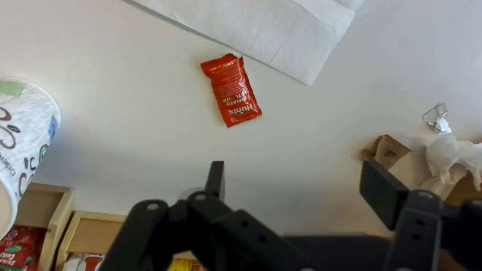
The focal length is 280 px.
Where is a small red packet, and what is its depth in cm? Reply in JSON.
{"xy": [223, 69], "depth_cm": 24.0}
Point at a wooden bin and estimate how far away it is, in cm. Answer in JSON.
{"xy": [46, 204], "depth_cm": 25.7}
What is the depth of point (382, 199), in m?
0.141
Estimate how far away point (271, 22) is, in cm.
23.3
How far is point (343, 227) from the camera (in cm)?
38.3
